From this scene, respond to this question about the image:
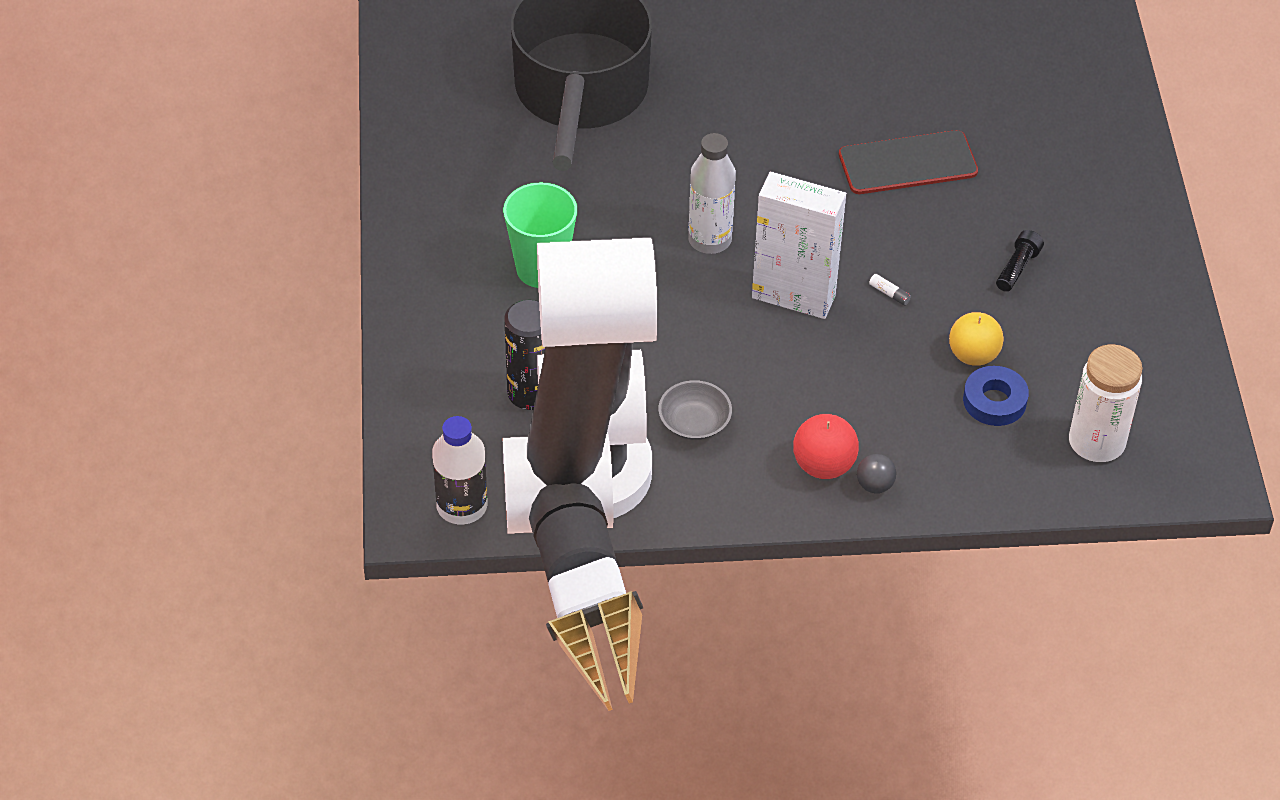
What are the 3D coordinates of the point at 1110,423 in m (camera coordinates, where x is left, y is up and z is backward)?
(-0.506, -0.025, -2.923)

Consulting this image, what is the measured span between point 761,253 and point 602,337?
1.704 feet

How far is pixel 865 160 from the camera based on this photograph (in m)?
3.25

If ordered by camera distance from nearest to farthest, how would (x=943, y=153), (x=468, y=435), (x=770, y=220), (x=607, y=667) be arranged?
(x=468, y=435) → (x=770, y=220) → (x=943, y=153) → (x=607, y=667)

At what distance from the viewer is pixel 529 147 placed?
10.731 feet

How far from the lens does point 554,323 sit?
2562 millimetres

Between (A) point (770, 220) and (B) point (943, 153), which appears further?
(B) point (943, 153)

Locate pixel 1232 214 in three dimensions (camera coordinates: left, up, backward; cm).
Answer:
(-94.6, 29.6, -433.6)

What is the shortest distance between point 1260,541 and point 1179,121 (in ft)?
2.78

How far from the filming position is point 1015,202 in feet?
10.58

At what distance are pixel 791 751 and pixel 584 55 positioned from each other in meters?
1.01

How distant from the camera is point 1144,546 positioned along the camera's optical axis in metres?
3.93

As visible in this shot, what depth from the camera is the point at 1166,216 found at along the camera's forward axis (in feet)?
10.54

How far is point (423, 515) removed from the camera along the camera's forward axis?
2.93 m

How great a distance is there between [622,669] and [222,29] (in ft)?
7.37

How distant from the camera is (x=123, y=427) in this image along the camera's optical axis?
13.252ft
